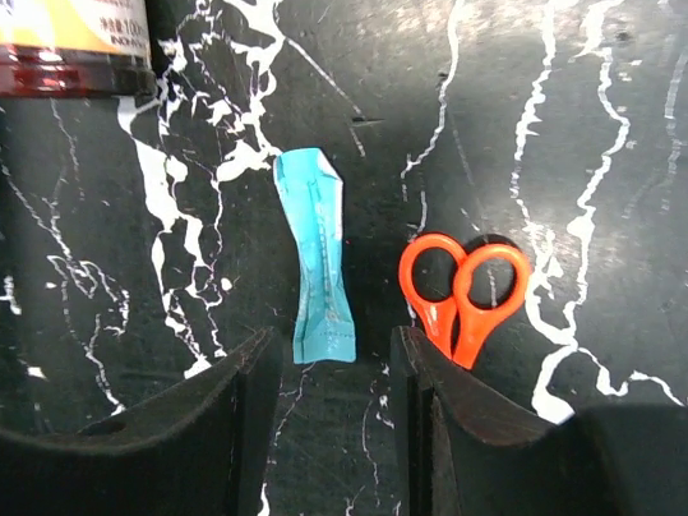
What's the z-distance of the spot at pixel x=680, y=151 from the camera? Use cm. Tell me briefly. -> The spot at pixel x=680, y=151 lies at roughly 14.5 cm from the camera.
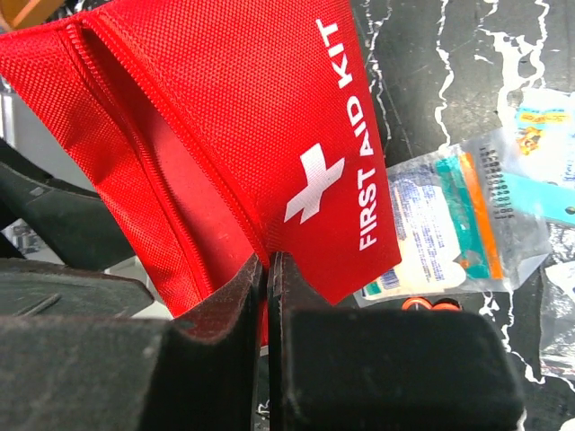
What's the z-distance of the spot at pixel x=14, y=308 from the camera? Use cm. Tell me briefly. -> The spot at pixel x=14, y=308 lies at roughly 14.3 cm from the camera.
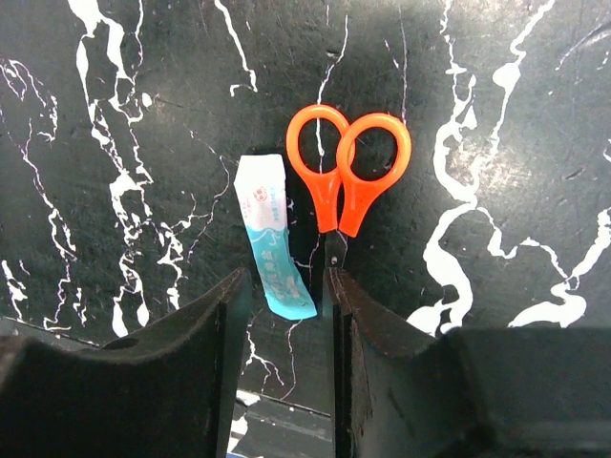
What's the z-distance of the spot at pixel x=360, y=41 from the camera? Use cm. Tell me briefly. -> The spot at pixel x=360, y=41 lies at roughly 11.5 cm from the camera.
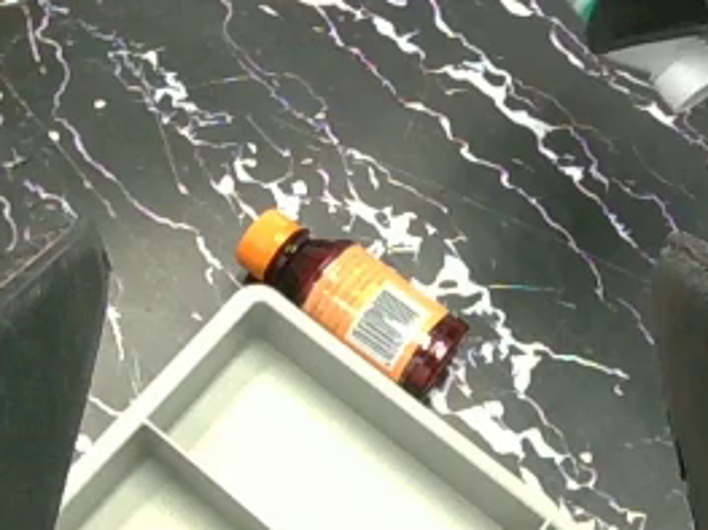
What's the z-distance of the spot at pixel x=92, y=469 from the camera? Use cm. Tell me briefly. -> The spot at pixel x=92, y=469 lies at roughly 39.1 cm from the camera.
